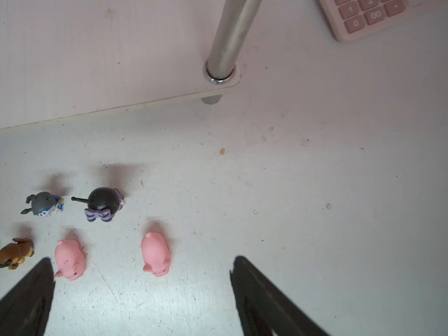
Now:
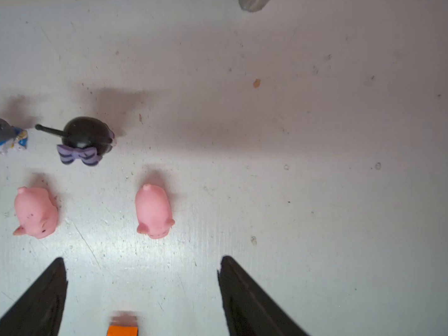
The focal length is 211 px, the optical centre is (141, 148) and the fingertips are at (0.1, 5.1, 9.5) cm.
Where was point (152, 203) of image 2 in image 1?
[153, 246]
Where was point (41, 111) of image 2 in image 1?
[72, 183]
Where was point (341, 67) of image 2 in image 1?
[282, 135]
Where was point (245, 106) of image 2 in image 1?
[216, 168]
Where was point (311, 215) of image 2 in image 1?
[282, 250]
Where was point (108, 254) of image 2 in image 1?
[124, 293]
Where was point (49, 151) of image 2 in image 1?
[78, 212]
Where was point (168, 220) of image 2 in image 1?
[166, 259]
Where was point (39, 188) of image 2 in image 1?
[71, 240]
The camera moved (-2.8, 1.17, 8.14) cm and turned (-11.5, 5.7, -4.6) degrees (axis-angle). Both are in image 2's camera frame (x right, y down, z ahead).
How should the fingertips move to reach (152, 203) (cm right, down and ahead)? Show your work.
In image 1: (153, 246)
Lens distortion: small
Corrected for the turn = (153, 246) rotated by (11.5, -5.7, 4.6) degrees = (126, 198)
Parallax in x = 126 - 152 = -26 px
Pixels from centre = 126 - 141 = -15 px
Depth = (focal length × move right - pixels from centre × move ahead) / parallax = (211 × (-2.8) - (-15) × 8.14) / (-26) = (-590.8 - (-122.1)) / (-26) = -468.7 / (-26) = 18.0 cm
Right of the camera ≈ 1.0 cm
Down from the camera ≈ 4.3 cm
From the fingertips = (right, down, depth) - fingertips = (1.0, 4.3, 18.0) - (0.1, 5.1, 9.5) = (0.9, -0.8, 8.5) cm
Between the fingers? no
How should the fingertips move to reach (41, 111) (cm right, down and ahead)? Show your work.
In image 1: (72, 183)
Lens distortion: small, but non-square pixels can throw off triangulation
Depth by eye ≈ 21.2 cm
Right of the camera ≈ -10.0 cm
Down from the camera ≈ -3.5 cm
From the fingertips = (right, down, depth) - fingertips = (-10.0, -3.5, 21.2) - (0.1, 5.1, 9.5) = (-10.1, -8.6, 11.7) cm
Between the fingers? no
